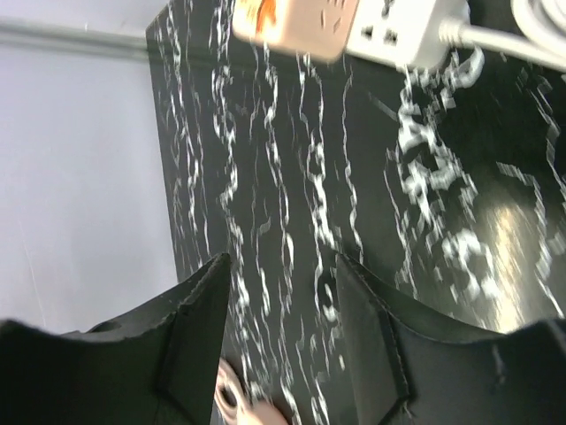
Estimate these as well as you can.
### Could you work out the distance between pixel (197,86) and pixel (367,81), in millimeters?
290 millimeters

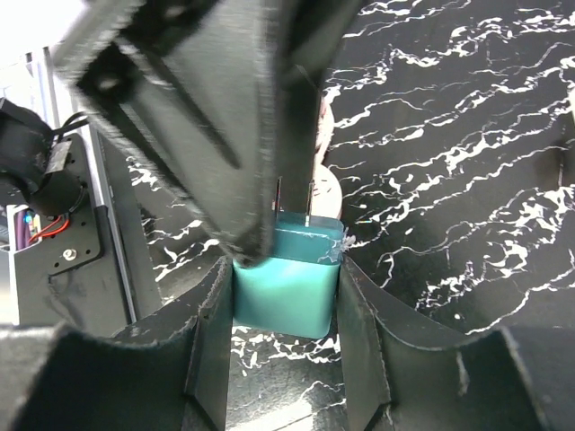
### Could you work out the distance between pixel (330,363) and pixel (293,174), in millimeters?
247 millimeters

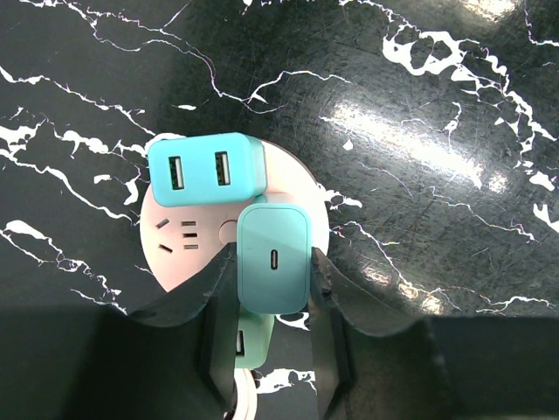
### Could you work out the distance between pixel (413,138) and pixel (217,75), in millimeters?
117 millimeters

